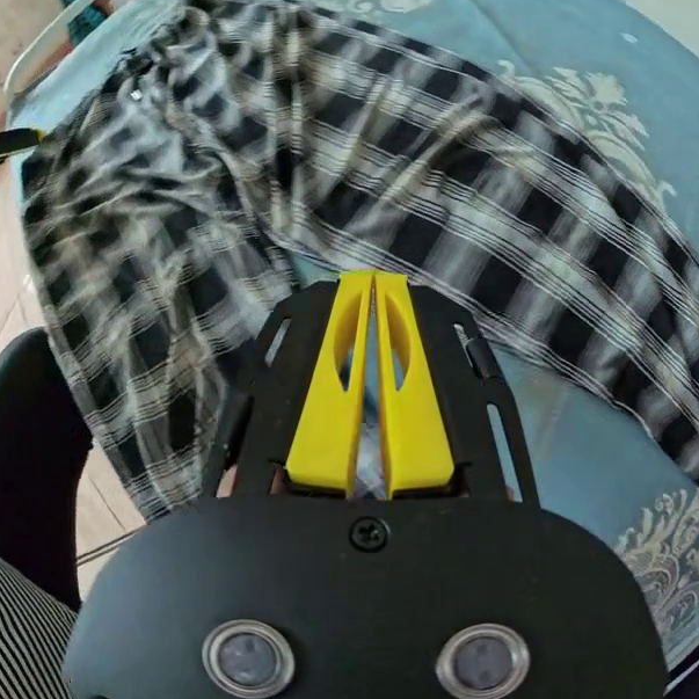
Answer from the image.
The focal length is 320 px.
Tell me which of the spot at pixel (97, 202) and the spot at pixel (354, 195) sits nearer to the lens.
the spot at pixel (354, 195)
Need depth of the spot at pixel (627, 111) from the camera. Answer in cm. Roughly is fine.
21cm
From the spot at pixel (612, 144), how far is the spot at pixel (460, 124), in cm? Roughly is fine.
17cm
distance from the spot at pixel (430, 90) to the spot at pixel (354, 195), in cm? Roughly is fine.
15cm
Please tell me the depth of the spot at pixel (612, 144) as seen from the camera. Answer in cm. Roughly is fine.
22cm
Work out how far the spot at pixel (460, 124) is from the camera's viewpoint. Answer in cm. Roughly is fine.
24cm
